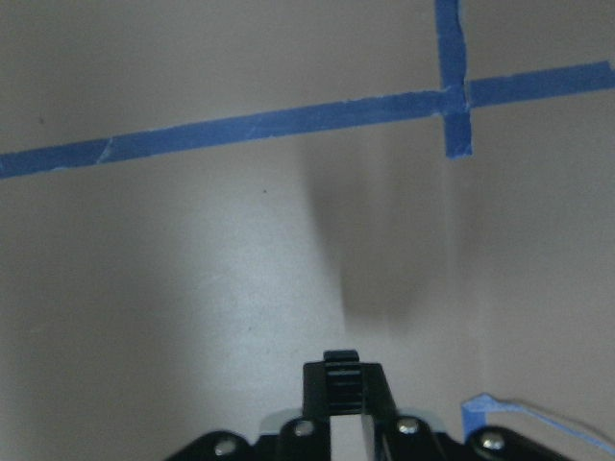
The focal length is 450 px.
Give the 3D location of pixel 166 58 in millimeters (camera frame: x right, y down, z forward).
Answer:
(-56, -67, 174)

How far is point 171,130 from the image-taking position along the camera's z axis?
18.0cm

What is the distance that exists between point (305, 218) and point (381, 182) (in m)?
0.034

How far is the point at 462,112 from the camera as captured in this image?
0.551 ft

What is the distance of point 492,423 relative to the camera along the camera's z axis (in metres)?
0.195

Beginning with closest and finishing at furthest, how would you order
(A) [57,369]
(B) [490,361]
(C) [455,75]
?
(C) [455,75] → (B) [490,361] → (A) [57,369]

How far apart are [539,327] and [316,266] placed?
0.309 feet

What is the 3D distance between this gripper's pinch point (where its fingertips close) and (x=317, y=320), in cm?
3.7

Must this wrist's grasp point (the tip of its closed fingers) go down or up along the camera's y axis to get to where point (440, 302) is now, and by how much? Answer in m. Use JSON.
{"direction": "up", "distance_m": 0.028}

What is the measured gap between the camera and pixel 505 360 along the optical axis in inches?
7.34

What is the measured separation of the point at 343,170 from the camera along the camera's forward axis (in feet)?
0.579

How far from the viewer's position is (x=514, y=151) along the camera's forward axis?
16.9cm

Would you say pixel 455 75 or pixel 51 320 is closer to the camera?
pixel 455 75

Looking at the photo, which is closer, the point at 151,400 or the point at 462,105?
the point at 462,105

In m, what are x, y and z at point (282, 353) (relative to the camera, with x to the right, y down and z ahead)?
(-0.012, 0.054, 0.195)

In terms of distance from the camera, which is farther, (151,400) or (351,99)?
(151,400)

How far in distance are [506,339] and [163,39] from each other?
0.182m

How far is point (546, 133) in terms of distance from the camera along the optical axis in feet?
0.547

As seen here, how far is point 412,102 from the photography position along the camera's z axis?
16.9cm

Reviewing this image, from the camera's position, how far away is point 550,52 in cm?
16.1

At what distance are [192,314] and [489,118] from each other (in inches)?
5.71

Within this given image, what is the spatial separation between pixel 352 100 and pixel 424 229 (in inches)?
2.28

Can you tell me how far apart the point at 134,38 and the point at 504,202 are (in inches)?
6.19

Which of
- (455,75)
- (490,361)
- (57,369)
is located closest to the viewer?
(455,75)

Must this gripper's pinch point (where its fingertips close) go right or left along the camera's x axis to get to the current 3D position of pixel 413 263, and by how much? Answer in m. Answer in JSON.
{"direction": "right", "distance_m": 0.031}

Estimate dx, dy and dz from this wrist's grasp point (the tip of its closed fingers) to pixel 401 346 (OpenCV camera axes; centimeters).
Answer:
(2.7, -0.9, 2.9)

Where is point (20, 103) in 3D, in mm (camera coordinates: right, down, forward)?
(-119, -53, 183)
